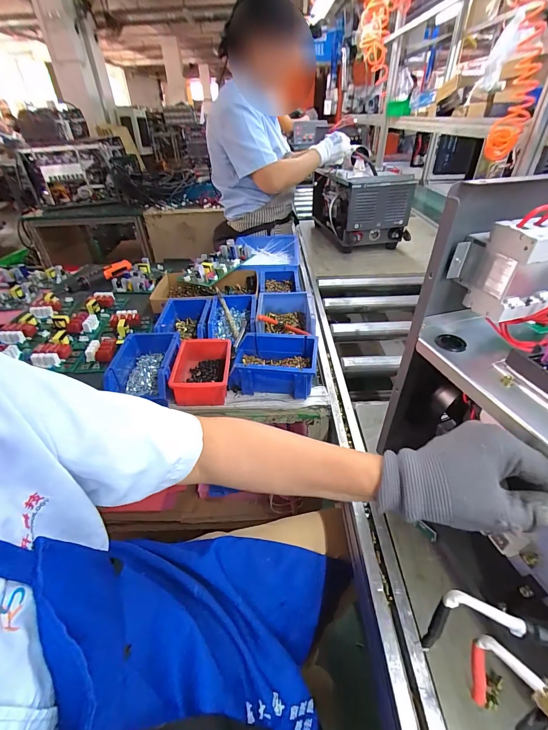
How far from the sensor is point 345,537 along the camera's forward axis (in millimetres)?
532

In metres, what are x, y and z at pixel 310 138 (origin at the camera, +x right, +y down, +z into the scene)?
(0.250, -1.544, 2.215)

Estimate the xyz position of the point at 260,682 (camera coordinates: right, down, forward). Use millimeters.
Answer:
(-17, 397, 406)

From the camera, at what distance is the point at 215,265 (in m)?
0.872

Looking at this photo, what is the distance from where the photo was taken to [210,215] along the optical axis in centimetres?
178.3

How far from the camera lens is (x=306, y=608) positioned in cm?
47.3

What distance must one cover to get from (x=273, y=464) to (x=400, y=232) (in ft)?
3.849

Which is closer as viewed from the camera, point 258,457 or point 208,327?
point 258,457

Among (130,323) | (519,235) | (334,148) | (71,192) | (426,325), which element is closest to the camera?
(519,235)

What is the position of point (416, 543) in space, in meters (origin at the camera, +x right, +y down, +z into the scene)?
(0.180, 0.226, 0.411)

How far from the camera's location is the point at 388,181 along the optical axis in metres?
1.080

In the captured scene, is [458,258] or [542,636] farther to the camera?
[458,258]

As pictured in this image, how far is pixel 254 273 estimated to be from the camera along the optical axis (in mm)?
912

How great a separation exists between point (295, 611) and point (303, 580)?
40 mm

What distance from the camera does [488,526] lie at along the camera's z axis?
8.74 inches

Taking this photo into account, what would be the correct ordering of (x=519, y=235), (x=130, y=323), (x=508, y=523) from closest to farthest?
(x=508, y=523)
(x=519, y=235)
(x=130, y=323)

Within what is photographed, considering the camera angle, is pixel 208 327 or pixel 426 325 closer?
pixel 426 325

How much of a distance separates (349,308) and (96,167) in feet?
6.180

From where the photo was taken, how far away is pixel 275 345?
2.064 feet

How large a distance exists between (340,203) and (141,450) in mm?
1281

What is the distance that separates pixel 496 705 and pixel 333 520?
0.284 m

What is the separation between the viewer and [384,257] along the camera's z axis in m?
1.231

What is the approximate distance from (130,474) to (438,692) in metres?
0.356
